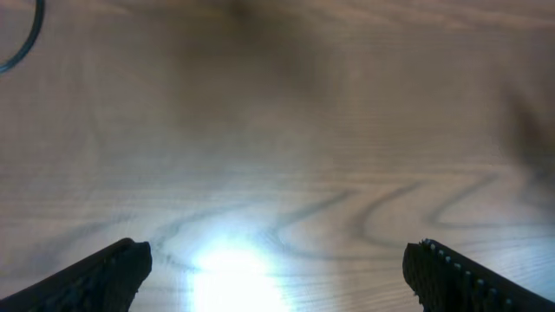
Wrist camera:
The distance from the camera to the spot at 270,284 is 28.9 centimeters.
